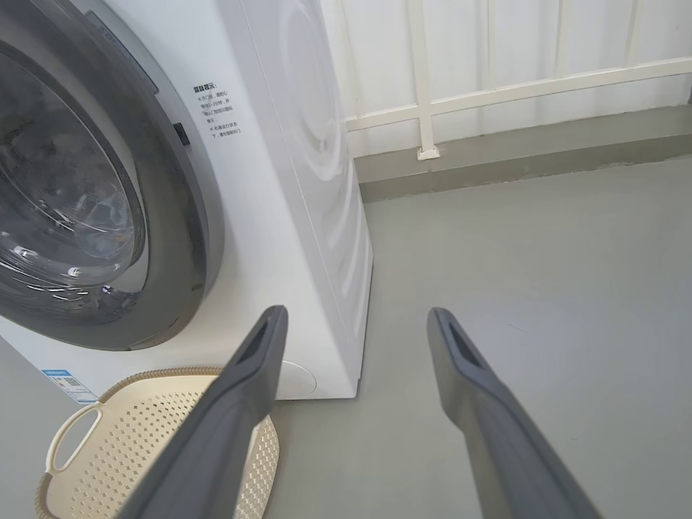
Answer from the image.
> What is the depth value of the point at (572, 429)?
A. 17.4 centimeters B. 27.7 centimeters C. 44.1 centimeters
C. 44.1 centimeters
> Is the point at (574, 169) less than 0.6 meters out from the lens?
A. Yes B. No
B. No
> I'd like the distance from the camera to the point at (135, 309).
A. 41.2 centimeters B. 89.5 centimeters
A. 41.2 centimeters
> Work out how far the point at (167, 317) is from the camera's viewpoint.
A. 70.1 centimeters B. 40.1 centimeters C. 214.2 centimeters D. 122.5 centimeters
B. 40.1 centimeters
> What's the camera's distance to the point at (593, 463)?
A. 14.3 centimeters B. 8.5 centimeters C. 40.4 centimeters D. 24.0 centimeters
C. 40.4 centimeters
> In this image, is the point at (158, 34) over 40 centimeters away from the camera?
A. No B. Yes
A. No
